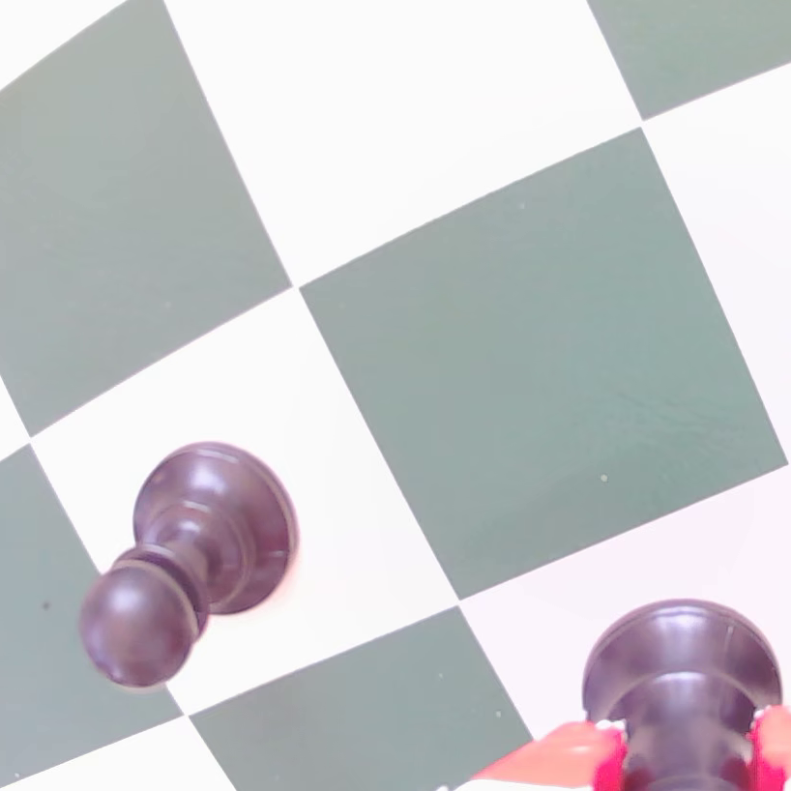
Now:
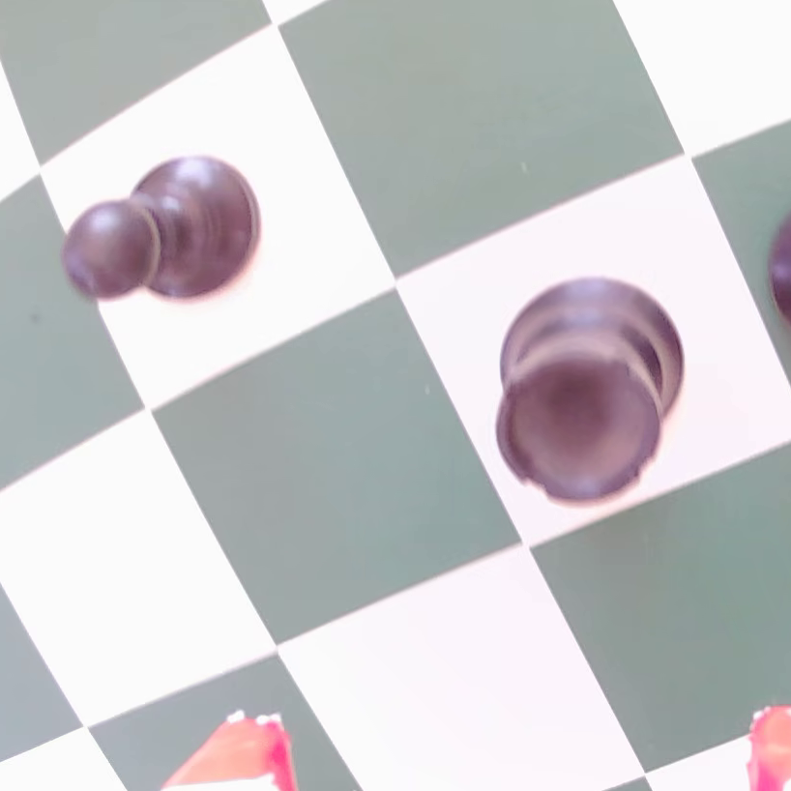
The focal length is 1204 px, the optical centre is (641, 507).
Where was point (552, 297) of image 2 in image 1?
[640, 640]
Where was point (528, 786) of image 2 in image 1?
out of view
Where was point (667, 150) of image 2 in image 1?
[768, 461]
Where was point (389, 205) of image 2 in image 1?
[447, 518]
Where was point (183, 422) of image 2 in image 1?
[226, 731]
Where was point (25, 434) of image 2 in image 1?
[47, 720]
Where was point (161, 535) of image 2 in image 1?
out of view
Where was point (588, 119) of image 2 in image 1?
[678, 427]
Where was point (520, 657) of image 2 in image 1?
out of view
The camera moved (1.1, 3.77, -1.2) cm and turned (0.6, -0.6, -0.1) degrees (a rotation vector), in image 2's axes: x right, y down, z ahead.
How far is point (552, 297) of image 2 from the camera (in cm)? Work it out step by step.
In image 1: (640, 640)
Lens distortion: small
Without the rotation = (640, 640) rotated by (-0.6, 0.6, 0.1) degrees = (652, 653)
Shift in y = 653 - 297 = 356 px
Pixels from centre = 653 - 507 = 146 px
Depth = (focal length · move down - pixels from centre · move ahead) / shift = (1204 · 3.77 - 146 · (-1.2)) / 356 = (4539.08 - (-175.2)) / 356 = 4714.28 / 356 = 13.2 cm
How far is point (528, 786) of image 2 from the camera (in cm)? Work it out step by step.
In image 1: out of view, so can't triangulate
Depth ≈ 15.9 cm
